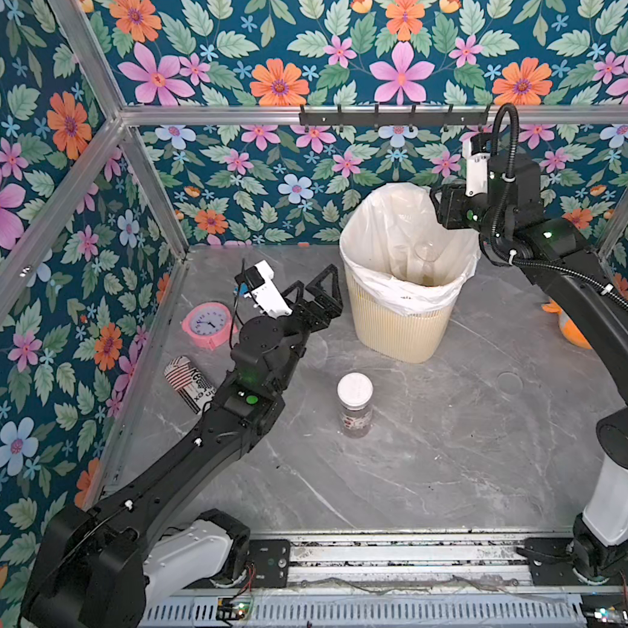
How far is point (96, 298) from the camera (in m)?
0.927
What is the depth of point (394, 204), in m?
0.932
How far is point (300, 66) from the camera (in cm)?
88.0
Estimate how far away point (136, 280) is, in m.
1.068
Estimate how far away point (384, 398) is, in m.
0.950
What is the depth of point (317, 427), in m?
0.907
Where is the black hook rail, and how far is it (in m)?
(340, 117), 0.945 m
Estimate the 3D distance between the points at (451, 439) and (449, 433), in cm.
1.2
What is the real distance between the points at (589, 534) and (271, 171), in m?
0.957
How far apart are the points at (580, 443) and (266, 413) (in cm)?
65.0
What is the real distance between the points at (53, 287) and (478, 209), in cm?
74.8
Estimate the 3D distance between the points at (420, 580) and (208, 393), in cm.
53.1
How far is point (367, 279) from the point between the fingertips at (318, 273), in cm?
8.7
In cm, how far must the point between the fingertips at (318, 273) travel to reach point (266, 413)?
25.4
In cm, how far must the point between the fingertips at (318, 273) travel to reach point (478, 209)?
28.1
